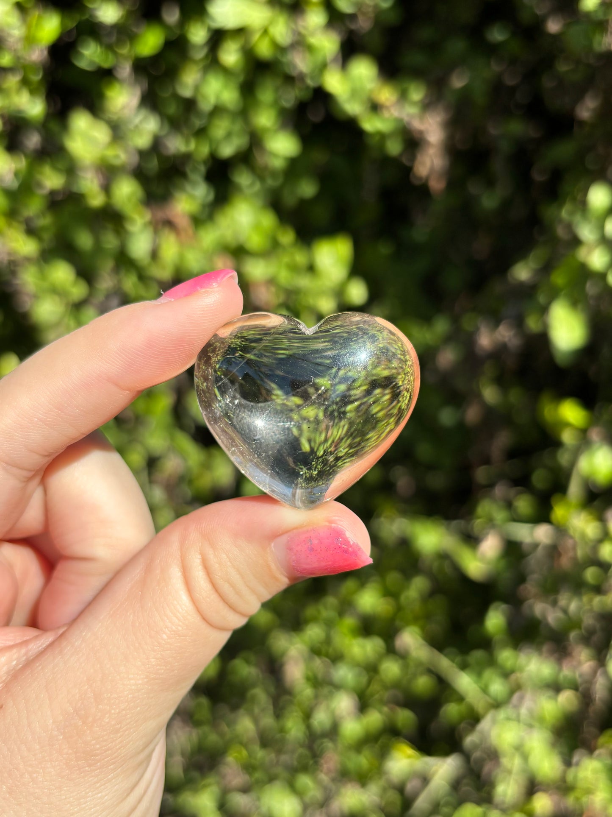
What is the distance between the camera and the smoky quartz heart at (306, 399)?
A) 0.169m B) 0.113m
A) 0.169m

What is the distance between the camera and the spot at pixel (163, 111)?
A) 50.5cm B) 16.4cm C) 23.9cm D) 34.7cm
C) 23.9cm

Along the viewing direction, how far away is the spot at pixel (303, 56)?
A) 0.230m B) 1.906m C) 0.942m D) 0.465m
A) 0.230m

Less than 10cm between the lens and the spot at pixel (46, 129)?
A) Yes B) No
B) No

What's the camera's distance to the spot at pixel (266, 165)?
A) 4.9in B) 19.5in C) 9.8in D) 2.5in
C) 9.8in

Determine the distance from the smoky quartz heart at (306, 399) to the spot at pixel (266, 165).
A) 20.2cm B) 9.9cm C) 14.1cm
B) 9.9cm

